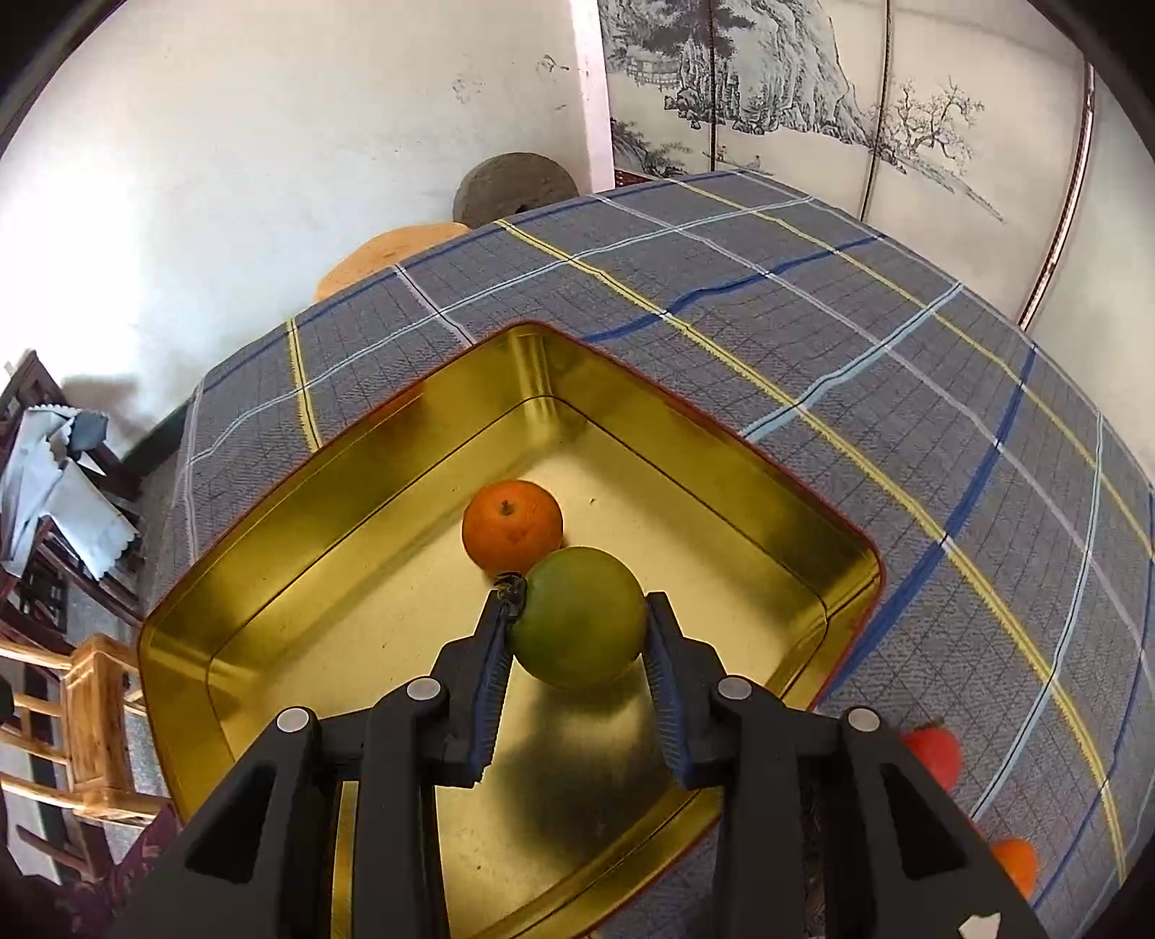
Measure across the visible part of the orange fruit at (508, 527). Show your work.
Actual size ~ 3.6 cm
Opposite edges: (462, 531), (561, 523)
Size in pixels = sqrt((561 - 462)**2 + (531 - 523)**2) = 99 px
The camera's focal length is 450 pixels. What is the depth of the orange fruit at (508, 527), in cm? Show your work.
Depth = focal length * actual size / size in pixels = 450 * 3.6 / 99 = 16.4 cm
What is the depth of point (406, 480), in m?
0.20
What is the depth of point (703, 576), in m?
0.16
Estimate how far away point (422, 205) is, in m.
1.23
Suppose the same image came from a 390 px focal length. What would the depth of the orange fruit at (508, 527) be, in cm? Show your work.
Depth = focal length * actual size / size in pixels = 390 * 3.6 / 99 = 14.2 cm
